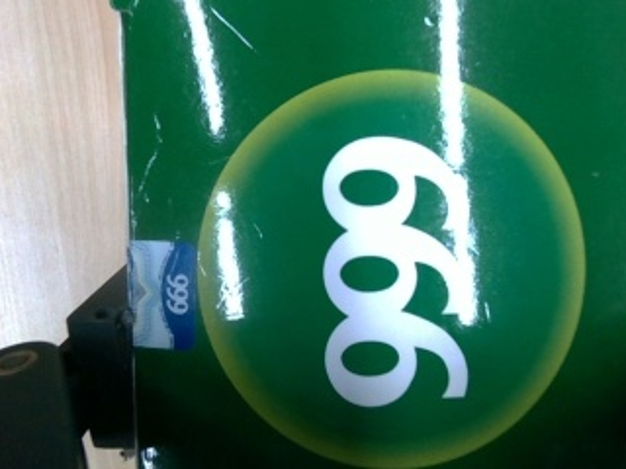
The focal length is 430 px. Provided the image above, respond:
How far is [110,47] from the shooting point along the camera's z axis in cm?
24.1

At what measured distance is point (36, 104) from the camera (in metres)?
0.237

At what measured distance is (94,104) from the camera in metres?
0.241

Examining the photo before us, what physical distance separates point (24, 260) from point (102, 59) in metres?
0.120

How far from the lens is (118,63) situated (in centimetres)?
24.2

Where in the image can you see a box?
[386,235]

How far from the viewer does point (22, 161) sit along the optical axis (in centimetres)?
23.7

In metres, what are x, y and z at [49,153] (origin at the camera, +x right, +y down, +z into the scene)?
(-0.145, -0.045, 0.239)

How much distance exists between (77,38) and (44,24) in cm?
1.8

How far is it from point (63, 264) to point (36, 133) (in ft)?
0.241

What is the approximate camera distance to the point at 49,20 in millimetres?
237

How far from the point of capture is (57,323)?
0.792 feet

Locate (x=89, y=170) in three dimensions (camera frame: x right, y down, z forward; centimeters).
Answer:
(-12.5, -3.5, 24.1)

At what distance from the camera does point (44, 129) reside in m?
0.238

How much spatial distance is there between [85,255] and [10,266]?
1.52 inches
